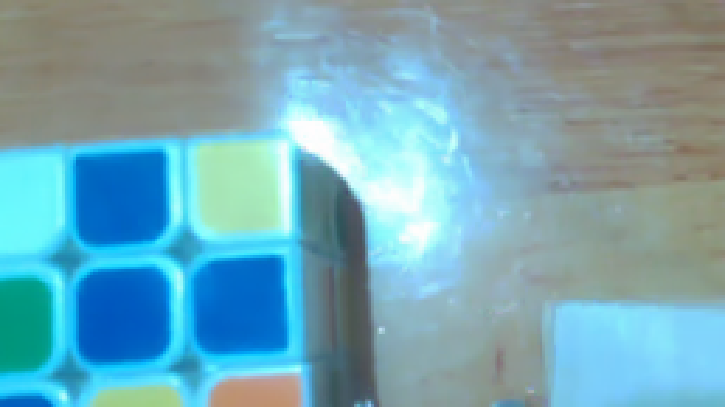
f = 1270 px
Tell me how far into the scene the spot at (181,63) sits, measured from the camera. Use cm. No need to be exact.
27 cm.
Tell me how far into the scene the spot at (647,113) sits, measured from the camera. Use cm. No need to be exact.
26 cm.
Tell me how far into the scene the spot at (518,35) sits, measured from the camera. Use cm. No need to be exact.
26 cm.
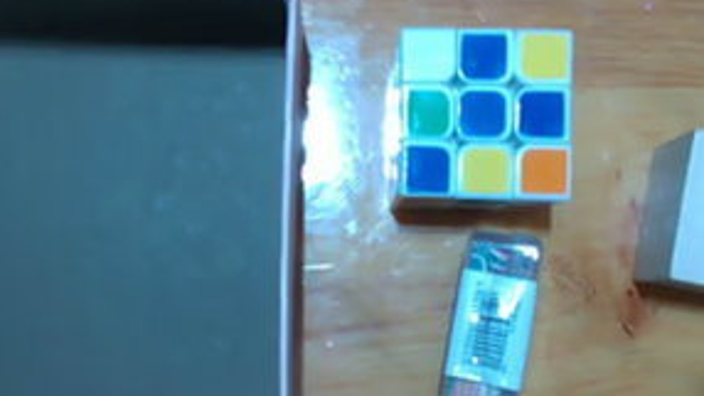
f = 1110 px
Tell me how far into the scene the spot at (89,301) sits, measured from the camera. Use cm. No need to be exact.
41 cm.
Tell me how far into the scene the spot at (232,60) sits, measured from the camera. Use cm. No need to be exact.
42 cm.
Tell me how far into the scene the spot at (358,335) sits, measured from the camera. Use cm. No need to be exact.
41 cm.
